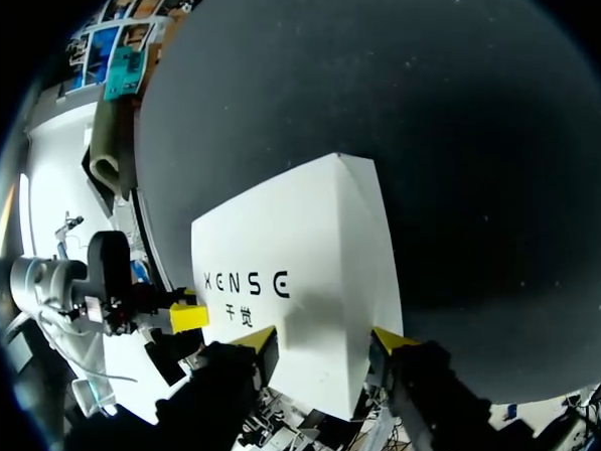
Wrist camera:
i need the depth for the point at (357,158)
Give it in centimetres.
11.3 centimetres.
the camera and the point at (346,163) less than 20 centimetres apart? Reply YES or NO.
YES.
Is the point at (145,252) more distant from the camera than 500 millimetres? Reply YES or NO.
YES.
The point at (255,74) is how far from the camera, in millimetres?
161 millimetres.
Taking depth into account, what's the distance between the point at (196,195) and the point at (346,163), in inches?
9.8 inches.
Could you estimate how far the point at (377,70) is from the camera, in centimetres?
10.2 centimetres.
